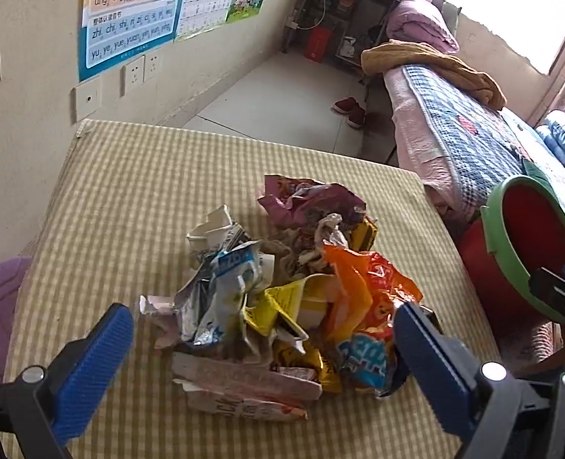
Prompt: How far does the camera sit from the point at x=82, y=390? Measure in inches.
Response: The depth is 3 in.

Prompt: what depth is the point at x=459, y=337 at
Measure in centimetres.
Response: Close to 34 cm.

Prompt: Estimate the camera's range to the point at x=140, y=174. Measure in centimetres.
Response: That's 35 cm.

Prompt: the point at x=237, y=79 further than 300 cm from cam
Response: no

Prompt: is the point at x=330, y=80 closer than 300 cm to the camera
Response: yes

